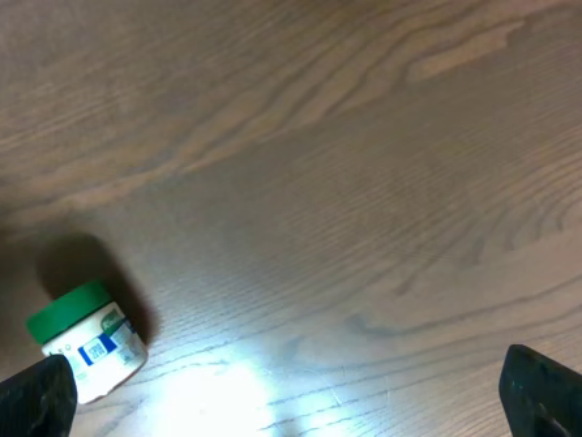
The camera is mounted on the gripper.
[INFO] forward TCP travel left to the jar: 192 mm
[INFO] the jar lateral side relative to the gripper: left
